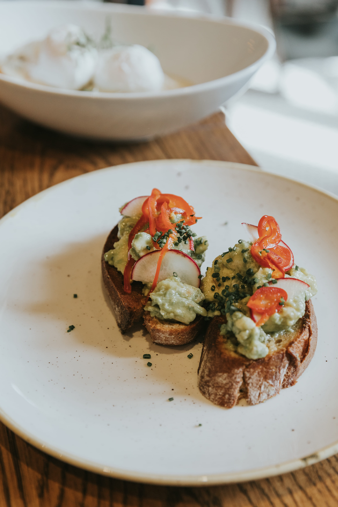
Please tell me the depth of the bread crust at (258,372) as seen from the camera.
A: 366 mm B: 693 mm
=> A
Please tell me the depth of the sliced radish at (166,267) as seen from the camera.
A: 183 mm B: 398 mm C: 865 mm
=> B
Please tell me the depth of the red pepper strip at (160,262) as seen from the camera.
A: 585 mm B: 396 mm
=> B
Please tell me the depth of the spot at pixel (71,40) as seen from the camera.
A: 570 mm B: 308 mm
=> A
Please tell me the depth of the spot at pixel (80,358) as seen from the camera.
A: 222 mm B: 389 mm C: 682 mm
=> B
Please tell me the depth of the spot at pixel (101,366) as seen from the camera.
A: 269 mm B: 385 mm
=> B
